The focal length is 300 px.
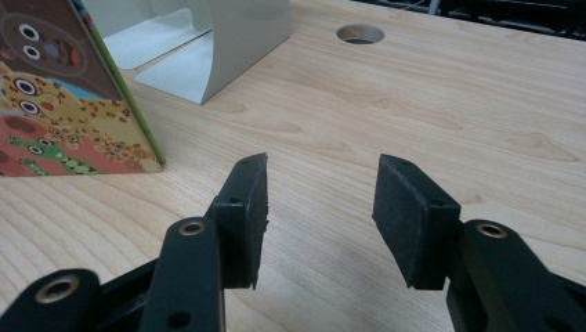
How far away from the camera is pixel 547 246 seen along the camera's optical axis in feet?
0.487

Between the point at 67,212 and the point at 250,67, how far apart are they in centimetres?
18.2

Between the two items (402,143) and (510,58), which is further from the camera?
(510,58)

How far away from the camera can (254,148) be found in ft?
0.664

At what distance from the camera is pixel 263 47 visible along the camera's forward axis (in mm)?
281

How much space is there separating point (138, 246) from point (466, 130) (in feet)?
0.717

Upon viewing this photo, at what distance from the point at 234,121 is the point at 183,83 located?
7.3cm

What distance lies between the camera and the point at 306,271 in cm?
14.4

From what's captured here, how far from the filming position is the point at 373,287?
0.452ft

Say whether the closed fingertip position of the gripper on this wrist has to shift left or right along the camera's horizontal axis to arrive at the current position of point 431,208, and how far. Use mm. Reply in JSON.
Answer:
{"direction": "right", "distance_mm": 24}

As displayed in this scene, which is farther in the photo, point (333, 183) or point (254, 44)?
point (254, 44)

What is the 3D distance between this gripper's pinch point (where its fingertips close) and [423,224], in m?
0.046

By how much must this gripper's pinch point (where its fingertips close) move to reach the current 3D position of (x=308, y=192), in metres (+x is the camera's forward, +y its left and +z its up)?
(0.064, -0.001, -0.009)

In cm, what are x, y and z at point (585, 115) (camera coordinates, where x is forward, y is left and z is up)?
(21.5, -21.1, 3.6)

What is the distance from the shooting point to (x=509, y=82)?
0.811ft

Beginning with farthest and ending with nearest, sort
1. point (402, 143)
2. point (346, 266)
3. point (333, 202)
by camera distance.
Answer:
1. point (402, 143)
2. point (333, 202)
3. point (346, 266)

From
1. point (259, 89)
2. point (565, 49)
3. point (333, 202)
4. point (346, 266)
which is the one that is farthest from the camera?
point (565, 49)

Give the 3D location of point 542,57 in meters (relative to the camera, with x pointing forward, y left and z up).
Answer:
(0.273, -0.228, 0.099)

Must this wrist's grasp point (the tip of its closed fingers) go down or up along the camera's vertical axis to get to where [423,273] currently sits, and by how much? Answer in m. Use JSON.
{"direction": "down", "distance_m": 0.021}

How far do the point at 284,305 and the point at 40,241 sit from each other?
13.5 cm

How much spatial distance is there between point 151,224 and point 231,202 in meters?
0.113

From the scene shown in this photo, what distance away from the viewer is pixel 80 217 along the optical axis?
16.9 cm

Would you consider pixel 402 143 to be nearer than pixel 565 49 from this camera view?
Yes

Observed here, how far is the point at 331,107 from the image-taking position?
23.1 cm

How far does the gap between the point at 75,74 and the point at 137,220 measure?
0.080 meters

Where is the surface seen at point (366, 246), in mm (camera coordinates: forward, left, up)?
(151, -38, -41)

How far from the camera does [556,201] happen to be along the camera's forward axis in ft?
0.545
